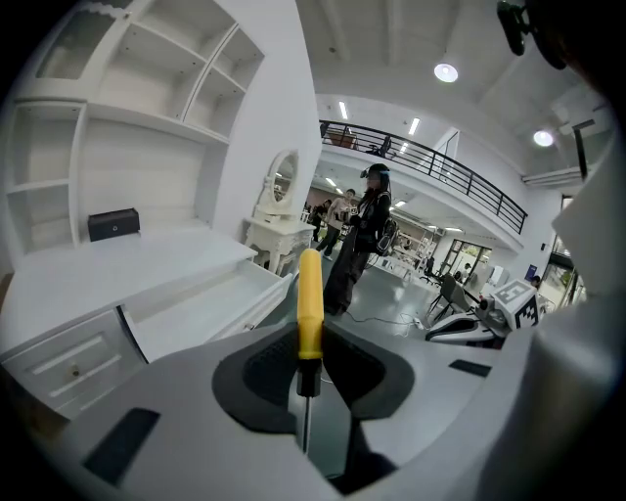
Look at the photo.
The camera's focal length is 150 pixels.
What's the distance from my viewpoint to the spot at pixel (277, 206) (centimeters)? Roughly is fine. Around 164 cm
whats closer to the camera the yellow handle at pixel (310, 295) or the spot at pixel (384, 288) The yellow handle at pixel (310, 295)
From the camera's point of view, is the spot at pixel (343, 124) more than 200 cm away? Yep
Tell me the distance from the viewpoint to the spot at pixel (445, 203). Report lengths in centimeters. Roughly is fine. Around 291 cm
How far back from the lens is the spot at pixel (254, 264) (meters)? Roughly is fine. Around 0.68 m
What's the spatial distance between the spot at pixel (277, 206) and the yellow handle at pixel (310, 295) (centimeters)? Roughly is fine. Around 167 cm
